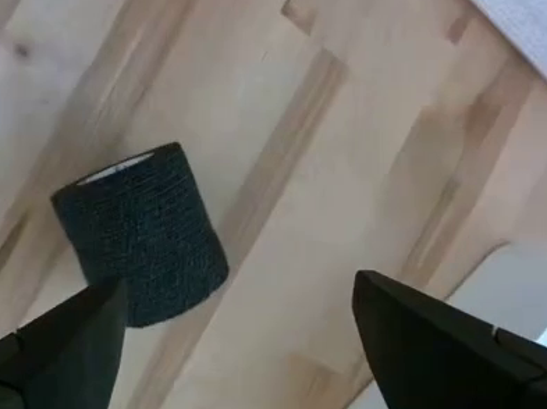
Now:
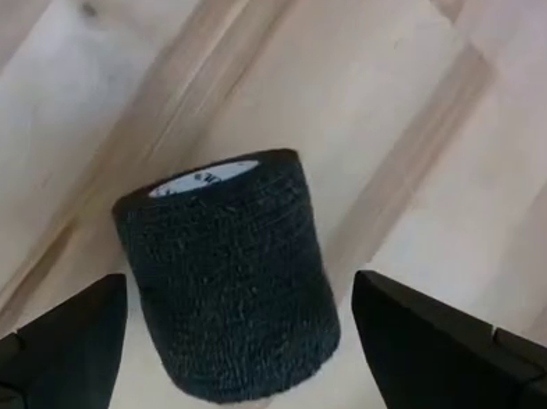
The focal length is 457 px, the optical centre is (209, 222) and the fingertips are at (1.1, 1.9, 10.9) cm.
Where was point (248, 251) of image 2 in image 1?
[143, 214]
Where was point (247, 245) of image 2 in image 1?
[141, 210]
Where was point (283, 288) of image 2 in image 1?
[172, 239]
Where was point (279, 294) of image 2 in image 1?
[170, 243]
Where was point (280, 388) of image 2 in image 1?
[180, 311]
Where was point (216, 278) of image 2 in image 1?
[122, 236]
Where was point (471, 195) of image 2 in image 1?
[340, 165]
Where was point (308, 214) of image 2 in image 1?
[190, 185]
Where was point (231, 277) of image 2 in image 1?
[133, 234]
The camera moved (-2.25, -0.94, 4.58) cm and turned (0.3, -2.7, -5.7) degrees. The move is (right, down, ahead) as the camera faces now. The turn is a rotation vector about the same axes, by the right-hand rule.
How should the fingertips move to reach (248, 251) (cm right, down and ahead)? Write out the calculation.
Match in image 1: (143, 214)
Lens distortion: small
With the camera's turn undone = (143, 214) rotated by (-0.3, 2.7, 5.7) degrees = (166, 211)
Shift in x = 166 − 248 = -82 px
Pixels from centre = 166 − 209 = -43 px
Depth = (focal length × move right − pixels from centre × move ahead) ÷ shift = (457 × (-2.25) − (-43) × 4.58) ÷ (-82) = (-1028.25 − (-196.94)) ÷ (-82) = -831.31 ÷ (-82) = 10.1 cm
Right of the camera = (x − centre x) × depth ÷ focal length = (248 − 209) × 10.1 ÷ 457 = 0.9 cm
Down from the camera = (y − centre y) × depth ÷ focal length = (251 − 222) × 10.1 ÷ 457 = 0.6 cm
From the fingertips = (right, down, depth) − fingertips = (0.9, 0.6, 10.1) − (1.1, 1.9, 10.9) = (-0.2, -1.3, -0.8) cm
If I closed now, would that point be between the fingertips? maybe
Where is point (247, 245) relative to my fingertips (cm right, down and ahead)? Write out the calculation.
Match in image 1: (141, 210)
Lens distortion: small
With the camera's turn undone = (141, 210) rotated by (-0.3, 2.7, 5.7) degrees = (164, 207)
Shift in x = 164 − 247 = -83 px
Pixels from centre = 164 − 209 = -45 px
Depth = (focal length × move right − pixels from centre × move ahead) ÷ shift = (457 × (-2.25) − (-45) × 4.58) ÷ (-83) = (-1028.25 − (-206.1)) ÷ (-83) = -822.15 ÷ (-83) = 9.9 cm
Right of the camera = (x − centre x) × depth ÷ focal length = (247 − 209) × 9.9 ÷ 457 = 0.8 cm
Down from the camera = (y − centre y) × depth ÷ focal length = (245 − 222) × 9.9 ÷ 457 = 0.5 cm
From the fingertips = (right, down, depth) − fingertips = (0.8, 0.5, 9.9) − (1.1, 1.9, 10.9) = (-0.3, -1.4, -1.0) cm
If I closed now, would that point be between the fingertips? maybe
